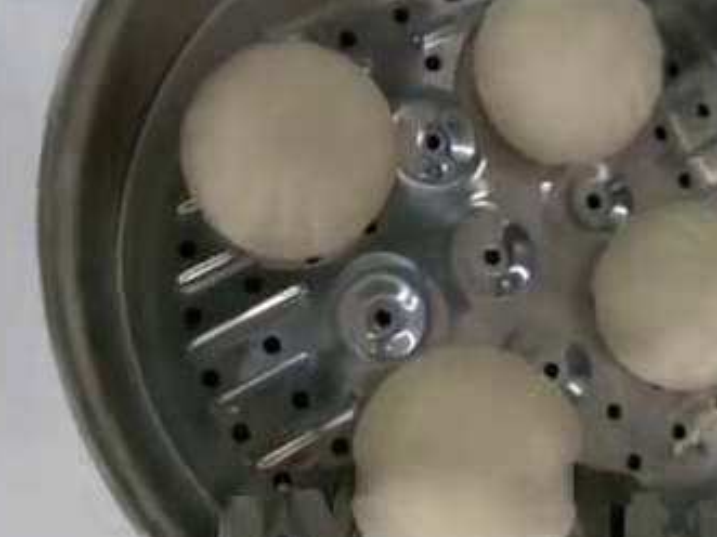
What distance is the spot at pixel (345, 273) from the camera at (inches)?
The camera is 10.8 inches from the spot at pixel (345, 273).
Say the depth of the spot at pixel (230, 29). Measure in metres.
About 0.277 metres.
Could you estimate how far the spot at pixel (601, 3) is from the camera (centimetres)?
Looks like 25.3 centimetres.
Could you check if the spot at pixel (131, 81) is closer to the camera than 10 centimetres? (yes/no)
No.
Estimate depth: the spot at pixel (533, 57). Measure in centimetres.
The camera is 25.6 centimetres from the spot at pixel (533, 57).
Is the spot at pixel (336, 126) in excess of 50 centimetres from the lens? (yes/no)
No.
